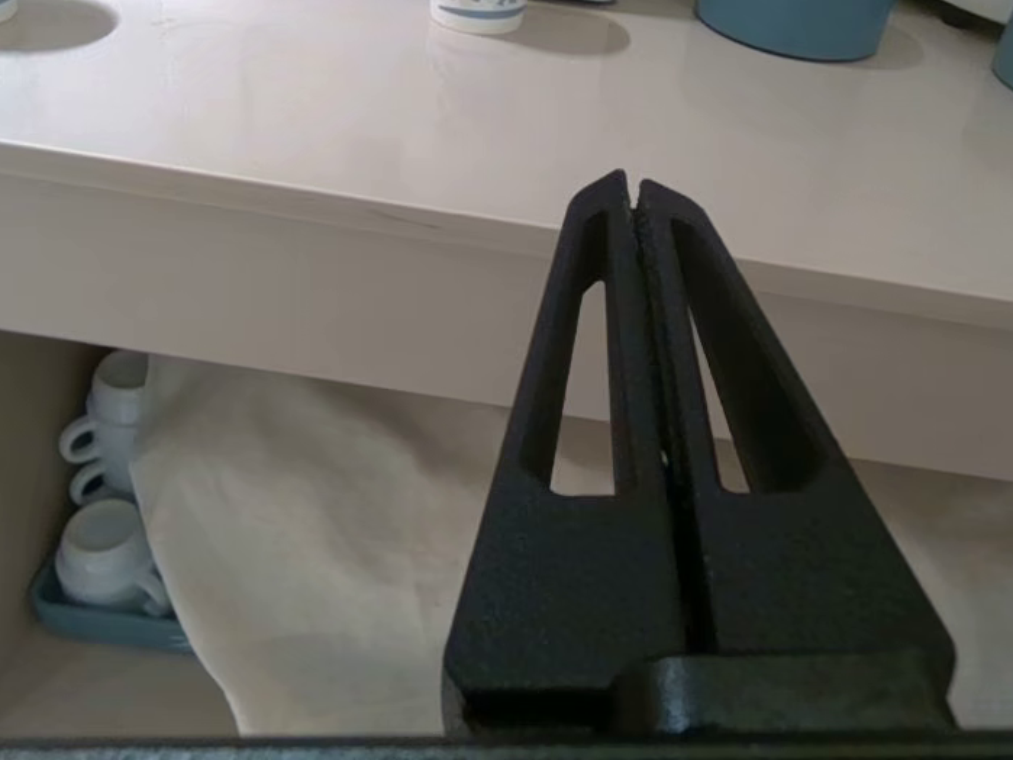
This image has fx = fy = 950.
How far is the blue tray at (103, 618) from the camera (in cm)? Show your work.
Physical size ≈ 11.9 cm
Endpoints: (30, 585), (177, 652)
Size in the image = sqrt((177 - 30)^2 + (652 - 585)^2) = 162 px
Depth = focal length * physical size / size in the image = 950 * 11.9 / 162 = 69.8 cm
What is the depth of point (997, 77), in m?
0.58
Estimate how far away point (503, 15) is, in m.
0.52
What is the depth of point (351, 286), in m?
0.39
